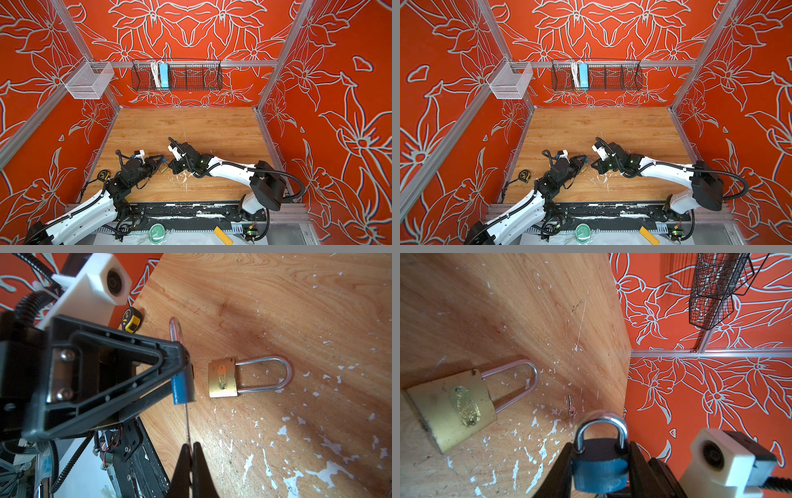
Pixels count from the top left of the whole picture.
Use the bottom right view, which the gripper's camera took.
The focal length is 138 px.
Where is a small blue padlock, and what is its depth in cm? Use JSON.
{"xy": [600, 467], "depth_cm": 7.8}
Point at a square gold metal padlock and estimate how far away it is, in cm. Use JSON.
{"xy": [442, 410], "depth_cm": 11.0}
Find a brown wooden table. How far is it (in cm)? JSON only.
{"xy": [518, 306], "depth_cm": 18.4}
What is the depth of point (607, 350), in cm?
49.2
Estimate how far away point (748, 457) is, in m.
0.10
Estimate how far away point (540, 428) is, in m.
0.22
